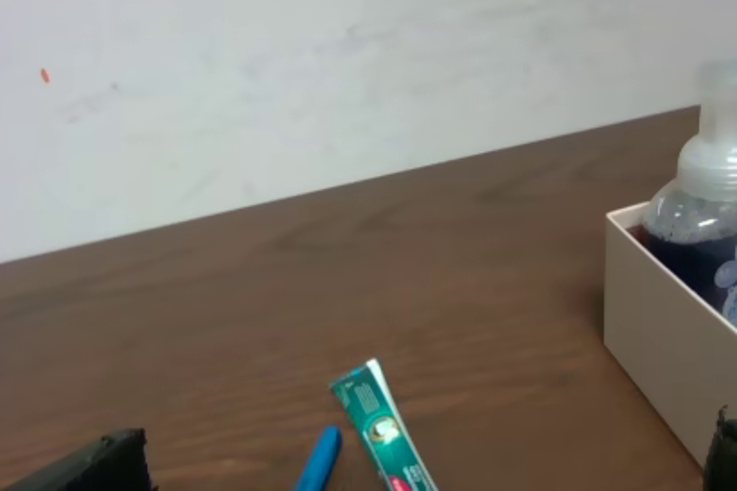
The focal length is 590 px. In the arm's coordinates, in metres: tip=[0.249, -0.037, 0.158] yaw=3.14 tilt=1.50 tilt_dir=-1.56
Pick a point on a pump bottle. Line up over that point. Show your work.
Pump bottle: pixel (728, 238)
Going straight down, the gripper lands: below the image
Offset right in the image ≈ 0.137 m
Offset up in the image ≈ 0.169 m
Image right, in the arm's axes = (cos(yaw), sin(yaw)) = (cos(3.14), sin(3.14)) = (-1.000, 0.002)
Image up, in the arm's axes = (-sin(yaw), cos(yaw)) = (-0.002, -1.000)
Move = offset right · image right + offset up · image up = 0.137 · (-1.000, 0.002) + 0.169 · (-0.002, -1.000) = (-0.137, -0.169) m
Goal = tip + move = (0.249, -0.037) + (-0.137, -0.169) = (0.112, -0.206) m
Length of the move = √((-0.137)² + (-0.169)²) = 0.218 m
Lined up to begin with (within 0.02 m)? 0.218 ≥ 0.02, so no
